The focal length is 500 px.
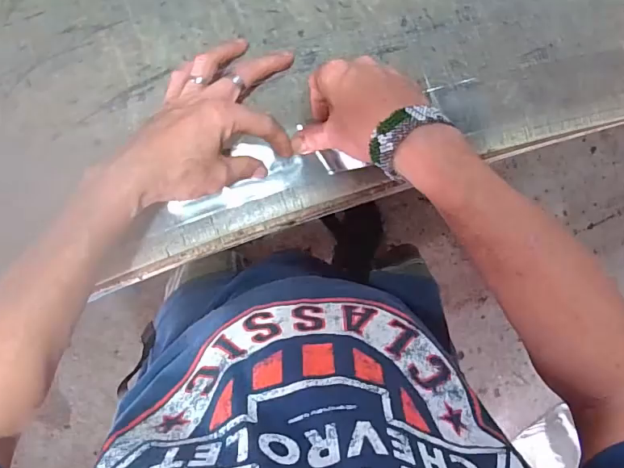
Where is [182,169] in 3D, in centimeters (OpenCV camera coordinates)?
(-9.3, -4.9, 35.7)

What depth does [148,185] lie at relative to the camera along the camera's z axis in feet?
1.127

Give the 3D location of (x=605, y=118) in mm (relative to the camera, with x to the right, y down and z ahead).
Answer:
(320, -138, 464)

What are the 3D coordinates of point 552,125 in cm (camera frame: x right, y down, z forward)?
(24.9, -12.0, 46.3)

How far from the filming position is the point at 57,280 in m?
0.300

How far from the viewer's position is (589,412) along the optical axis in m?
0.280

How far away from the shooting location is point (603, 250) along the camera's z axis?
1353mm

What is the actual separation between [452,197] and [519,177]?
1.118m

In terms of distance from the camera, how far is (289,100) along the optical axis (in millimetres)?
437

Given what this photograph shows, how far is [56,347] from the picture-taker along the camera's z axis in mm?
307

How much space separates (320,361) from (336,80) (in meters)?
0.210

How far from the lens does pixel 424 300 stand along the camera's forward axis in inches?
21.01

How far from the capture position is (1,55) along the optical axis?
404 mm

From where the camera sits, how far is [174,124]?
355mm
